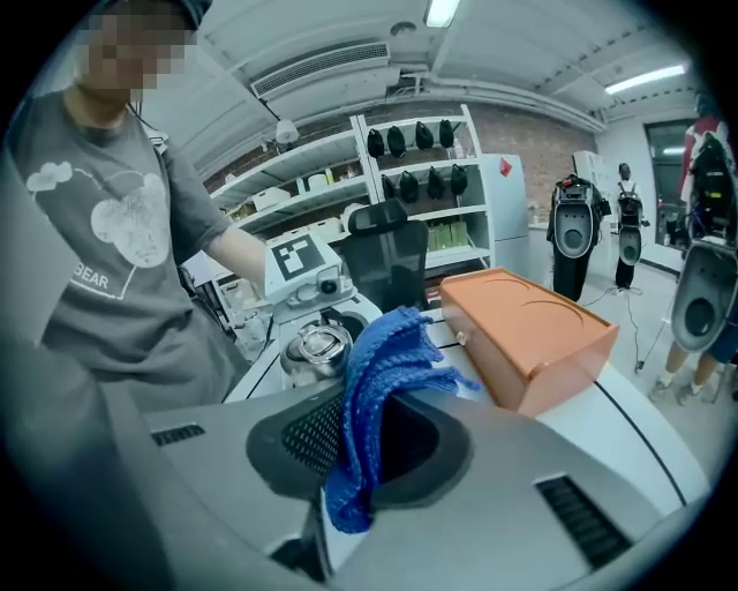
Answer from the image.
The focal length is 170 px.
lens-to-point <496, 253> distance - 150 cm
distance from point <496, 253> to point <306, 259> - 193 cm
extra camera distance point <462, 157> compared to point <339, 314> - 102 cm
